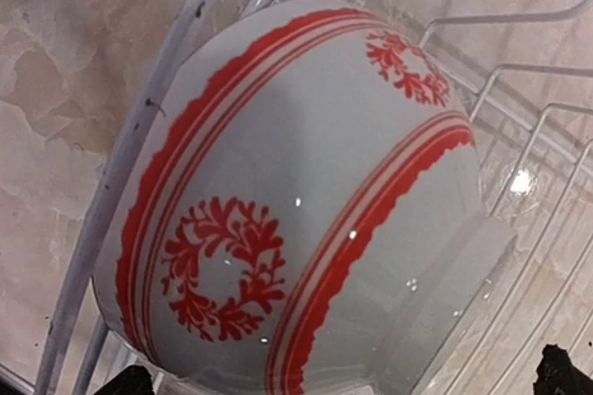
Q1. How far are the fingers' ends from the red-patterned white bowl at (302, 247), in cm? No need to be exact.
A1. About 4 centimetres

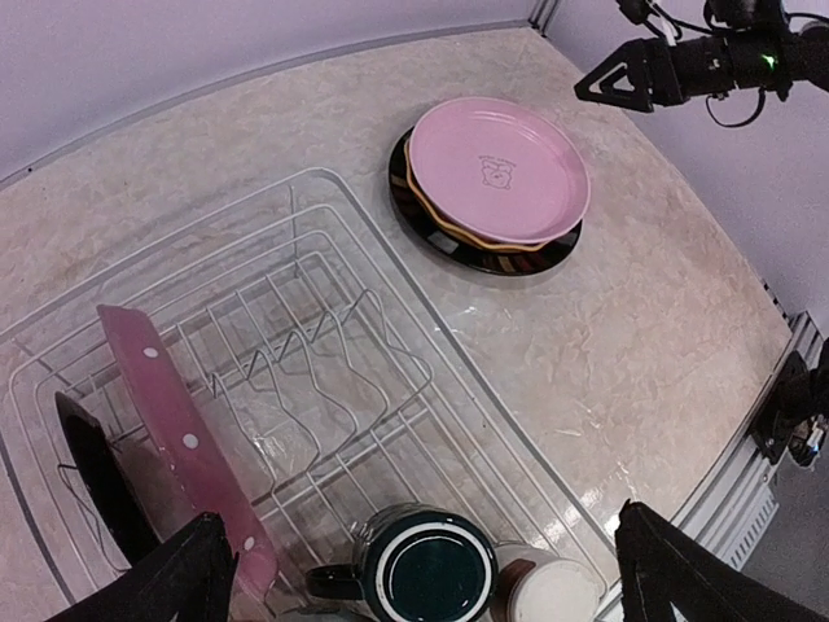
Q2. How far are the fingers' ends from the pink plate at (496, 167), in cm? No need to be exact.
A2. About 44 centimetres

